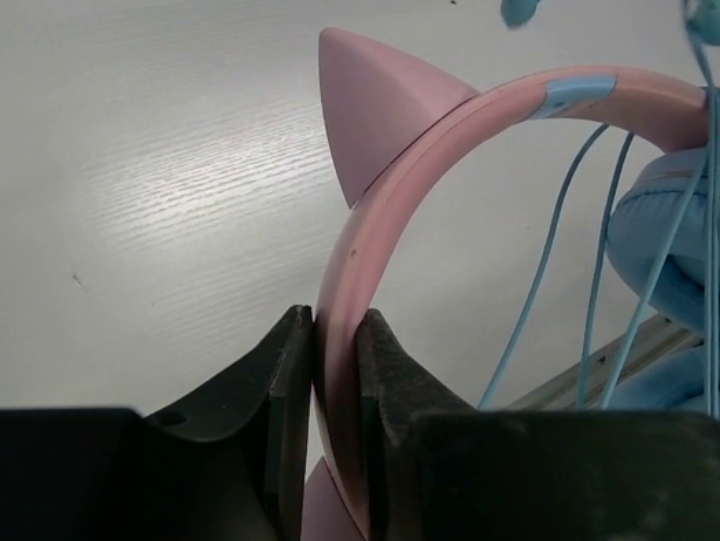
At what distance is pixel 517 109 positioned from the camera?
0.138m

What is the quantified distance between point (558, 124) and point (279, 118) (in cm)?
24.7

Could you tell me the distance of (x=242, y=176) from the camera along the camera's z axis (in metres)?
0.348

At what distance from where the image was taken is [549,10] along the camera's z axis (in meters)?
0.483

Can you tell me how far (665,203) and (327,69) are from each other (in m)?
0.109

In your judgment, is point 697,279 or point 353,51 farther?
point 697,279

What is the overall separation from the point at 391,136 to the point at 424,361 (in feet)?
0.839

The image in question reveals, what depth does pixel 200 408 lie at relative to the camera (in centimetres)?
7.9

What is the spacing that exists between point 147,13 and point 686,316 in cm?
35.2

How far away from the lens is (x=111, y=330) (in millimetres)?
303

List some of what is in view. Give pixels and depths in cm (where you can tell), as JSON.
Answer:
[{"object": "pink headband", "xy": [462, 122], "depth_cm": 13.3}, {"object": "cable", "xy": [535, 290]}]

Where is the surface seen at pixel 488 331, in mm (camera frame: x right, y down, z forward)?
(94, 45, 395)

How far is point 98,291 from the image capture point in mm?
304

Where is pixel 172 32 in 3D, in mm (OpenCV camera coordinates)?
(-124, -157, 348)

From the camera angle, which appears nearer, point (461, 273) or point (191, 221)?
point (191, 221)

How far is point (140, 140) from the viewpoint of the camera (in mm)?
329

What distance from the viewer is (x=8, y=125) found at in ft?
0.992

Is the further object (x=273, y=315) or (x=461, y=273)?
(x=461, y=273)
